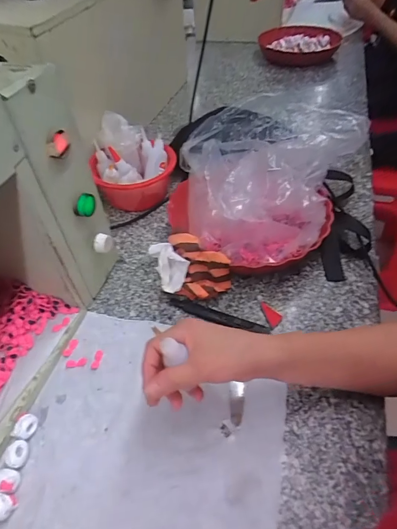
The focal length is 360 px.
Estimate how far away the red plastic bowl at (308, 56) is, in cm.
109.9
